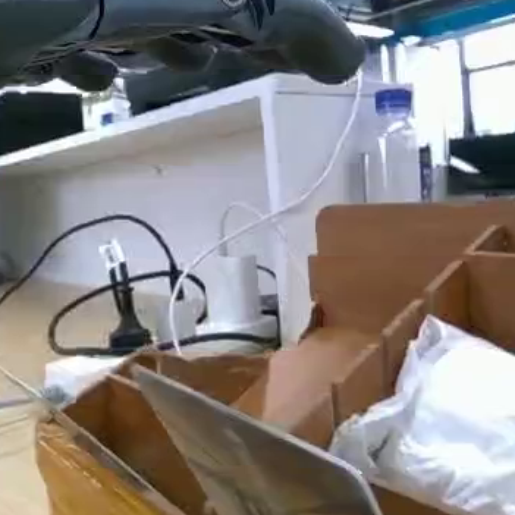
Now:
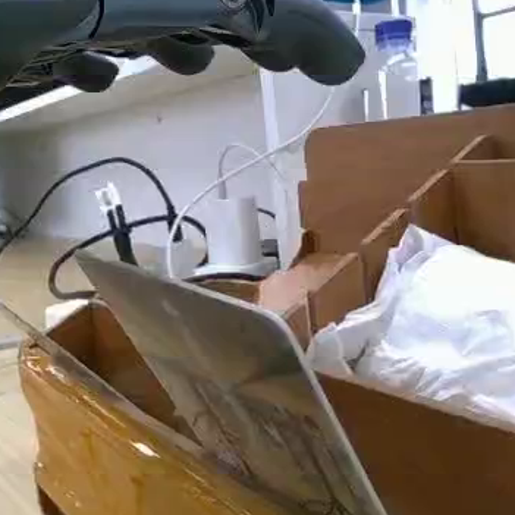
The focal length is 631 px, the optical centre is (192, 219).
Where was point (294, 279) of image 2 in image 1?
[309, 359]
